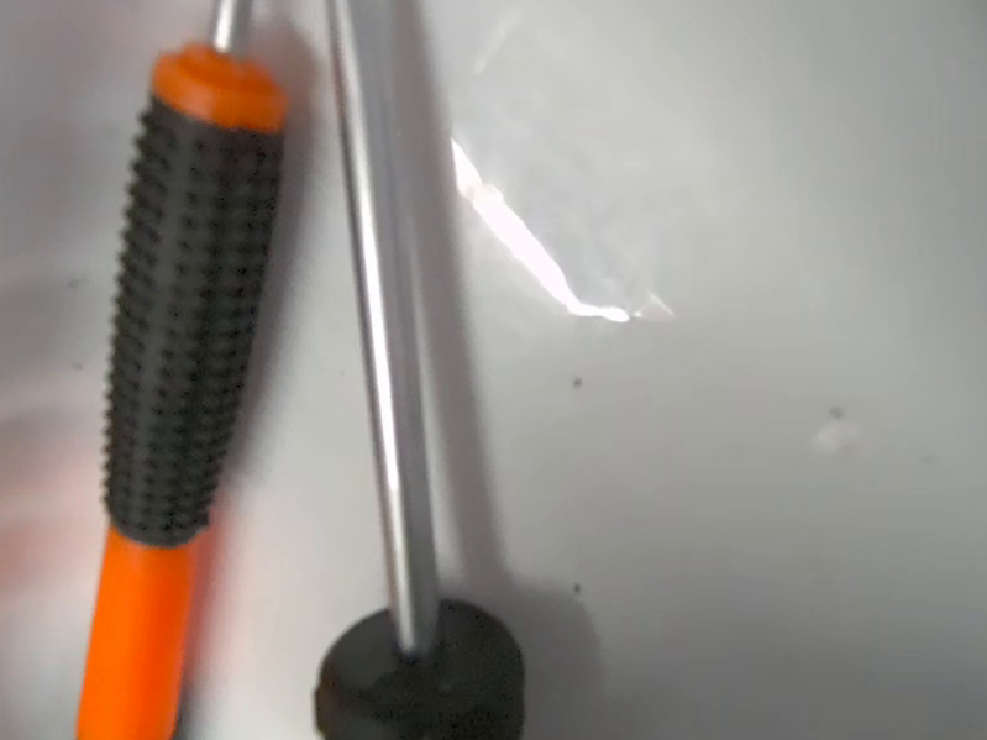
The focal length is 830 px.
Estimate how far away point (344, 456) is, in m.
0.10
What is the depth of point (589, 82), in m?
0.07
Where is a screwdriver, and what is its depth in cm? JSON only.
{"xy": [216, 101], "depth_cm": 7.3}
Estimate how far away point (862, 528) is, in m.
0.08
